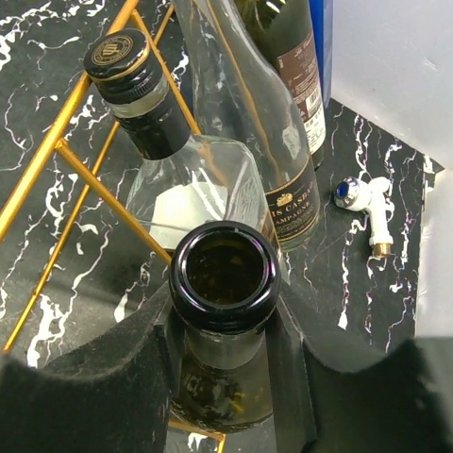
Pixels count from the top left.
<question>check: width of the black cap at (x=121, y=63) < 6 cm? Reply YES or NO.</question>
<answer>YES</answer>
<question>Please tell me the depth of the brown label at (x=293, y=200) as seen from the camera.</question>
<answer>~33.7 cm</answer>
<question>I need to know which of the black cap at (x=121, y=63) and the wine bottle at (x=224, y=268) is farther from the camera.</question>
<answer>the black cap</answer>
